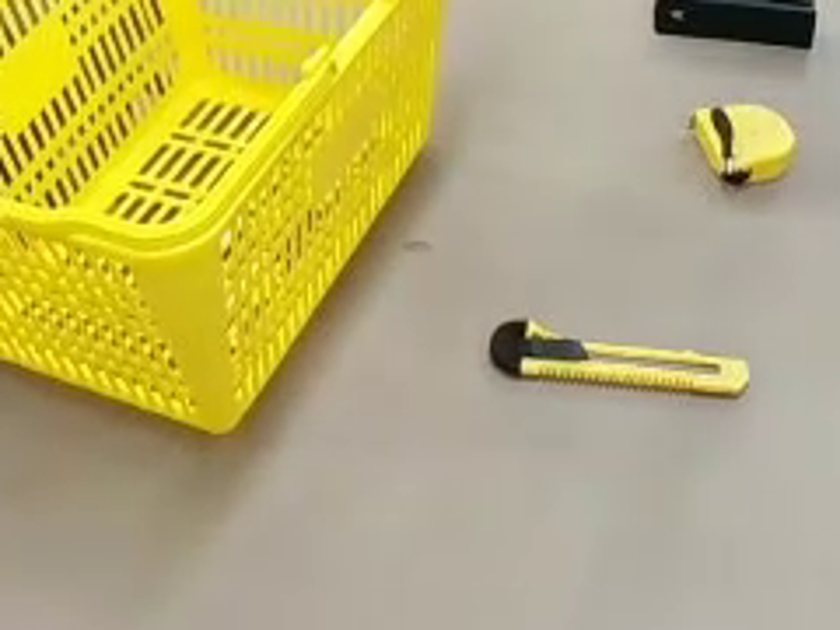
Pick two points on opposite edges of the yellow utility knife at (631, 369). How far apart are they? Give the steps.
Physical span ≈ 14.4 cm
Endpoints: (490, 343), (745, 390)
Span in the image = √((745 − 490)² + (390 − 343)²) = 259 px
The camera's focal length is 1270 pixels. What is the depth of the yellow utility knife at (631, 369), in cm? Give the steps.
Depth = focal length × physical span ÷ span in the image = 1270 × 14.4 ÷ 259 = 70.6 cm
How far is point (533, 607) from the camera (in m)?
0.608
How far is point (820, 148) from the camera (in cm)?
80.3
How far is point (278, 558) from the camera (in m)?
0.640
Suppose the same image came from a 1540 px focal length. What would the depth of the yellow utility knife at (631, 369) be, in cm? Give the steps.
Depth = focal length × physical span ÷ span in the image = 1540 × 14.4 ÷ 259 = 85.6 cm
